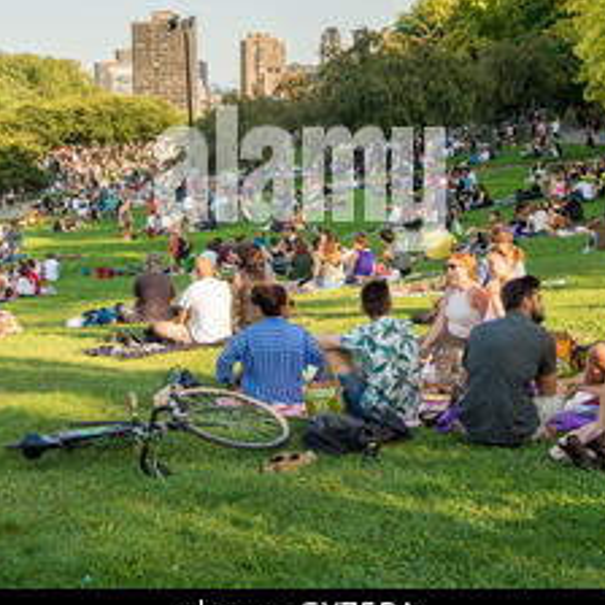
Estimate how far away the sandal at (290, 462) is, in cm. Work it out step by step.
Opposite edges: (263, 464), (317, 459)
True span ≈ 37.8 cm
Apparent span = √((317 − 263)² + (464 − 459)²) = 54 px
Focal length ≈ 900 px
Distance from the camera = focal length × true span / apparent span = 900 × 37.8 / 54 = 630.0 cm
